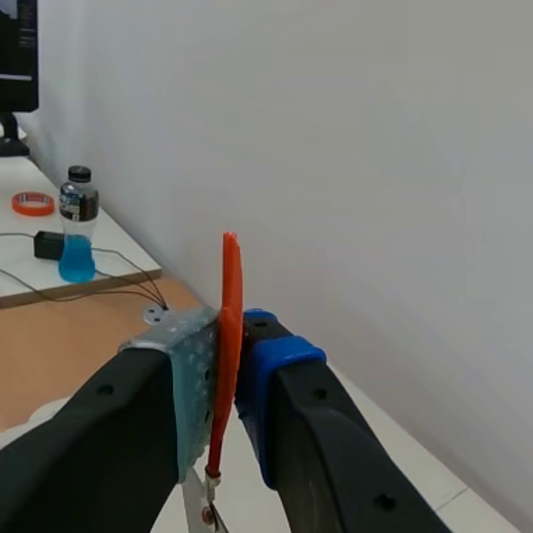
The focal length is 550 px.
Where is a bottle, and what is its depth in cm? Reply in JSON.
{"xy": [80, 198], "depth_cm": 98.2}
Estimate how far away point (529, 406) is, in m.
0.658
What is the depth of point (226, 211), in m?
1.001
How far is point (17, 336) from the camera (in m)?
0.925
